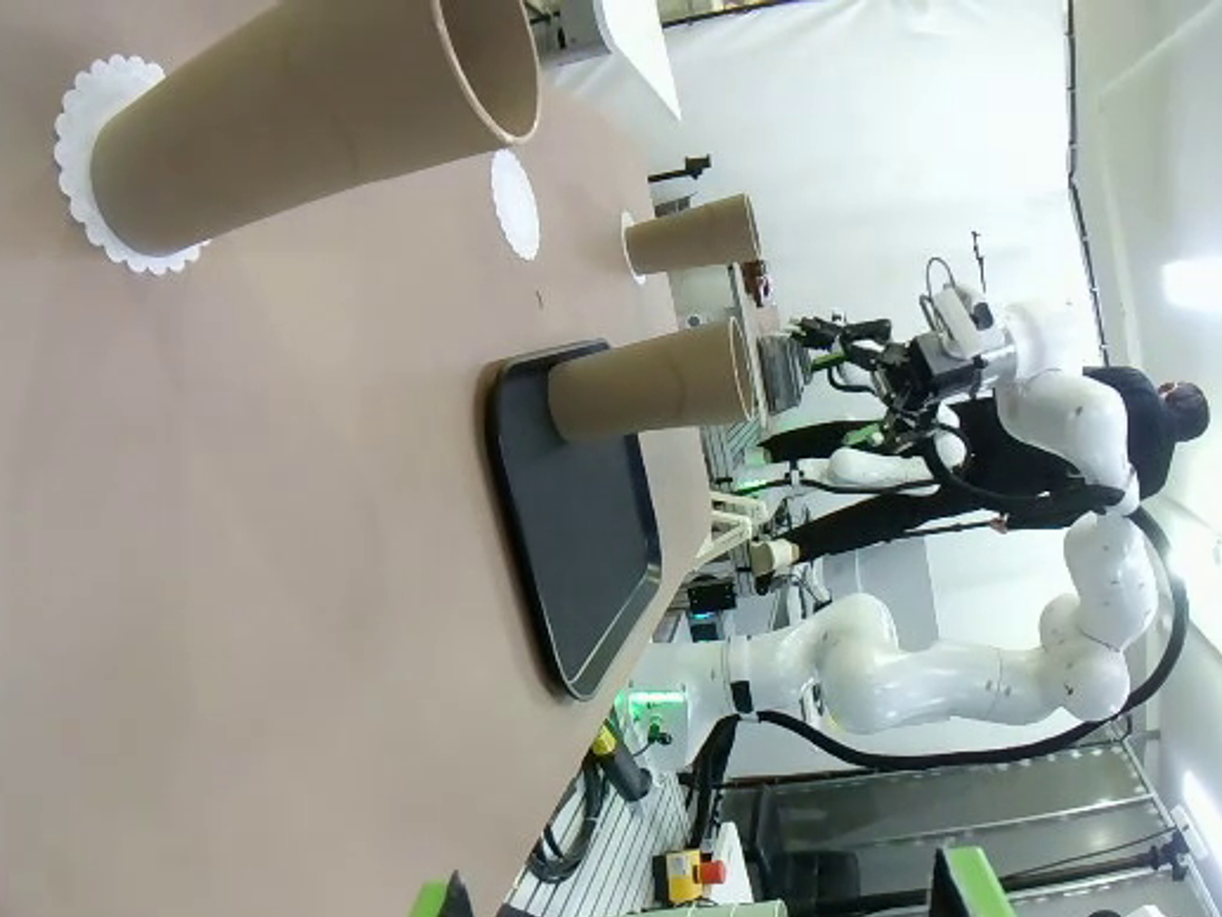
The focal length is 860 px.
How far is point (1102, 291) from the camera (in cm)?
289.5
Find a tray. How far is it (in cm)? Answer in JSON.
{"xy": [577, 509], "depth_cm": 76.1}
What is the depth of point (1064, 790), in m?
3.450
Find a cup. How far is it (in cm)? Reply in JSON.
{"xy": [689, 376], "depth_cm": 62.2}
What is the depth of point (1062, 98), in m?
2.564
